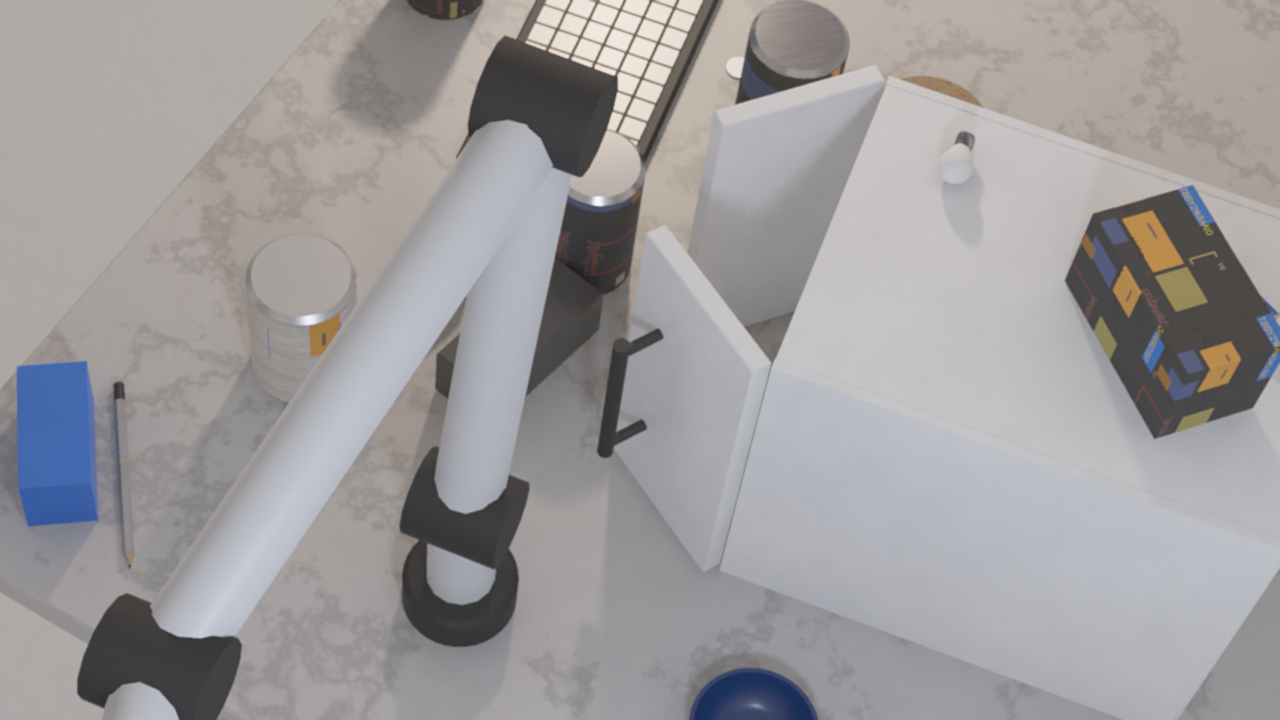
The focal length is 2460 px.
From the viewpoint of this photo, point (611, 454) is 1.6 metres away.
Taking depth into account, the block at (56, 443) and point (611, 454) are 0.4 metres apart.
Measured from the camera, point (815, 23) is 1.8 metres away.
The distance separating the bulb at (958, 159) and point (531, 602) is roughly 0.4 metres.
